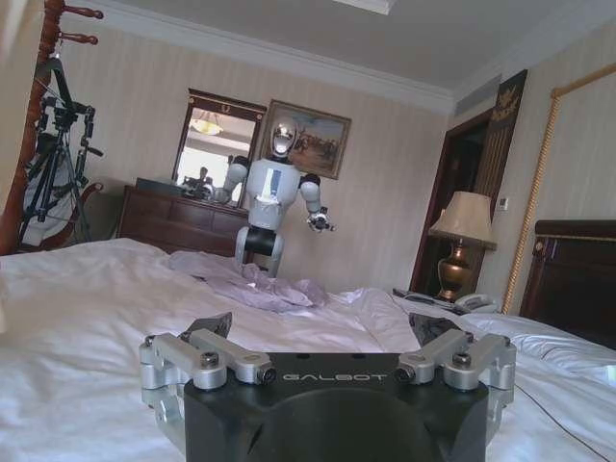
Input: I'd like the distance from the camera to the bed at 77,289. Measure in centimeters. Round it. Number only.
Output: 85
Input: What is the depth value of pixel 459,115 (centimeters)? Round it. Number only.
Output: 351
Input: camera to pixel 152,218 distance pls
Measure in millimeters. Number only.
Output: 3121
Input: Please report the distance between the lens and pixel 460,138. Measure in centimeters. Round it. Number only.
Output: 355
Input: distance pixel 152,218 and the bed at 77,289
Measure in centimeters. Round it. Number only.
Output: 241
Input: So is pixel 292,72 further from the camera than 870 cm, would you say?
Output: No
